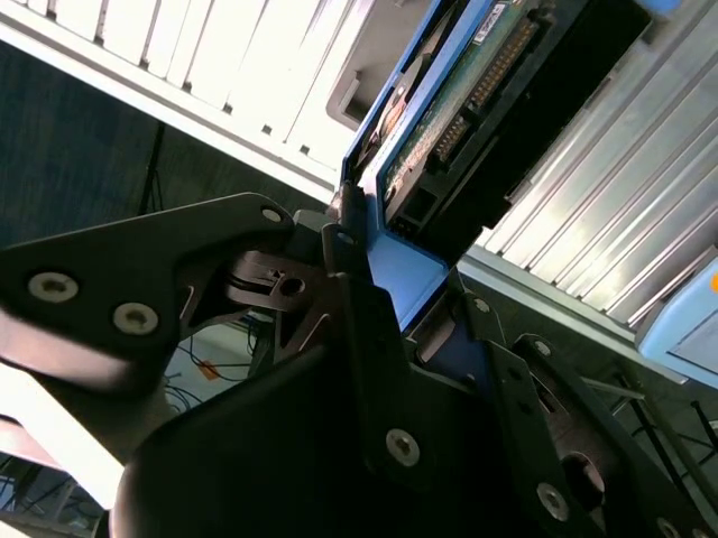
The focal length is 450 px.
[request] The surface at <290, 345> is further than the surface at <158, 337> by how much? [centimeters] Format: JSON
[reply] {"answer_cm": 3.7}
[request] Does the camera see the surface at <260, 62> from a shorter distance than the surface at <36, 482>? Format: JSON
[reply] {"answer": true}
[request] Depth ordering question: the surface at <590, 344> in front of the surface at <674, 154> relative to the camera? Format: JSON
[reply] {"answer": false}
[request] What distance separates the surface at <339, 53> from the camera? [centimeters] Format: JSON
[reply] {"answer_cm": 38.6}
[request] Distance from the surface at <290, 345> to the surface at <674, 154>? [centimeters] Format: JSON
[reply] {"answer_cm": 47.6}
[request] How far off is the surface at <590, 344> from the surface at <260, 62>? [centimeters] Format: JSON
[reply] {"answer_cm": 155.0}
